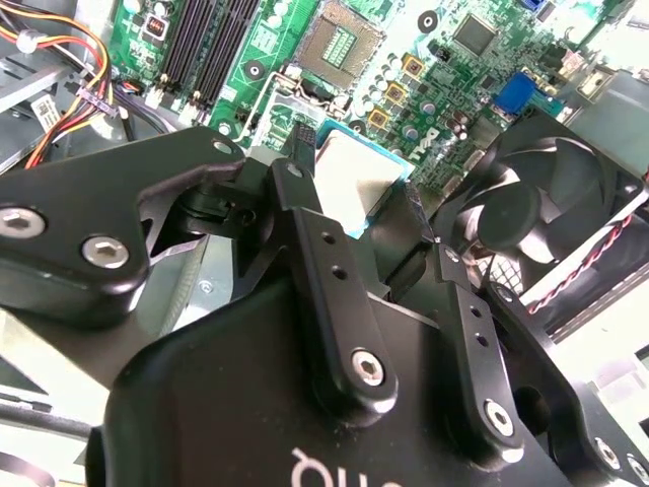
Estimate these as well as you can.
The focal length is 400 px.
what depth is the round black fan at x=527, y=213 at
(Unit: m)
~0.184 meters

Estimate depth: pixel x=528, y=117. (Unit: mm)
~208 millimeters

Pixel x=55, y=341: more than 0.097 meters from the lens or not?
no

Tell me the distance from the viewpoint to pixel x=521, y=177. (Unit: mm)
~207 millimeters

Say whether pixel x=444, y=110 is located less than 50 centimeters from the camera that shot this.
yes

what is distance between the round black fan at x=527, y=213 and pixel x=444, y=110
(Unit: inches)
~4.3 inches

